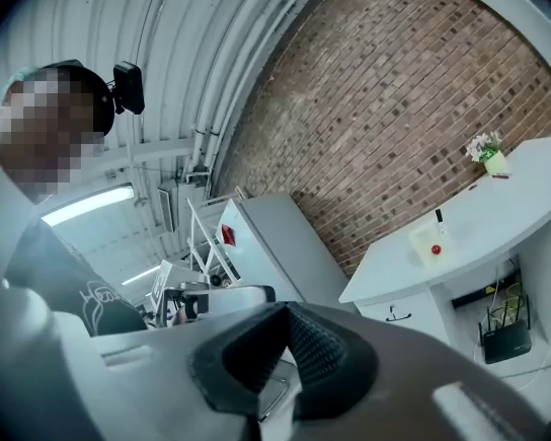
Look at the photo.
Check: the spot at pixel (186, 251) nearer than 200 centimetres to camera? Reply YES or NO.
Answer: NO
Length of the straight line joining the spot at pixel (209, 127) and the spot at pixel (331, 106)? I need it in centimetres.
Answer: 129.8 centimetres
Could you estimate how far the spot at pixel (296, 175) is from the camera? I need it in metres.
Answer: 1.280 metres
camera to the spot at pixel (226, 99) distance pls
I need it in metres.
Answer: 1.228 metres
